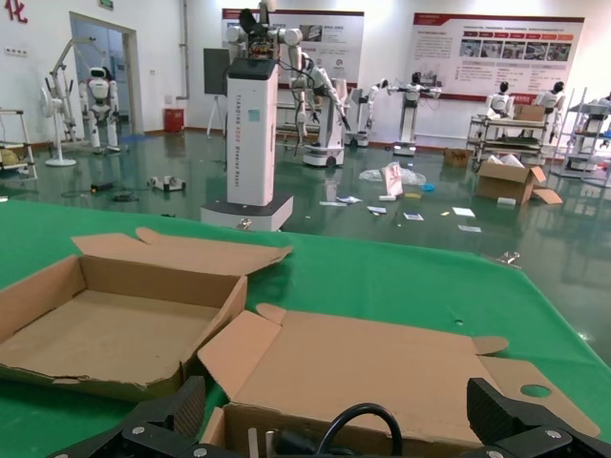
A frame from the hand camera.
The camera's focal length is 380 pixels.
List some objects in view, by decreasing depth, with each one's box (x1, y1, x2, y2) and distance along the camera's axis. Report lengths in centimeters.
1. red box: [164, 109, 184, 133]; 692.0 cm
2. white humanoid robot: [347, 79, 389, 147]; 659.2 cm
3. wall poster: [221, 9, 364, 86]; 634.5 cm
4. white humanoid robot: [389, 73, 441, 156]; 615.1 cm
5. wall poster: [409, 13, 584, 103]; 604.9 cm
6. white humanoid robot: [292, 53, 349, 167]; 574.9 cm
7. white humanoid robot: [477, 81, 515, 138]; 563.0 cm
8. white humanoid robot: [79, 68, 120, 153]; 544.8 cm
9. metal shelf rack: [550, 88, 611, 187]; 542.5 cm
10. white humanoid robot: [526, 81, 565, 146]; 532.8 cm
11. clear plastic bag: [359, 168, 426, 186]; 489.1 cm
12. white standing fan: [40, 87, 76, 167]; 485.3 cm
13. open cardboard box: [476, 161, 562, 204]; 451.2 cm
14. white mobile robot: [201, 0, 306, 231]; 240.8 cm
15. open cardboard box: [0, 228, 291, 401]; 47.5 cm
16. open cardboard box: [198, 304, 600, 457]; 35.5 cm
17. black cable: [315, 403, 403, 456]; 25.0 cm

